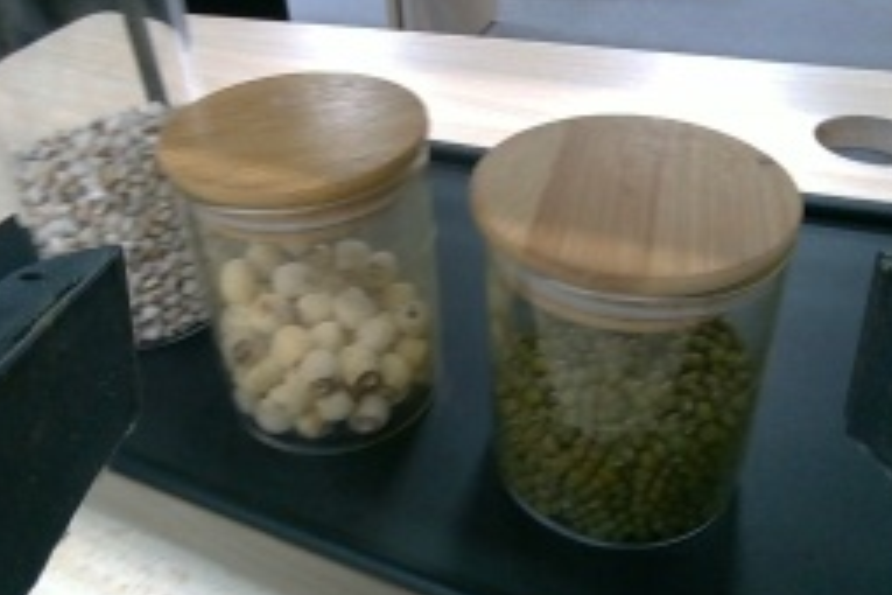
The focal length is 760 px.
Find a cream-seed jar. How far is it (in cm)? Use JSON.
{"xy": [309, 264], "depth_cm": 19.6}
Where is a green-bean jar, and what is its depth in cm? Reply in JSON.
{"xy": [638, 327], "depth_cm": 16.2}
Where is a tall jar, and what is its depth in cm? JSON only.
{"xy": [54, 64], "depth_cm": 22.2}
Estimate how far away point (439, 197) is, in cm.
36.3
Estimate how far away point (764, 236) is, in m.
0.163
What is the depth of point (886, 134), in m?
0.398
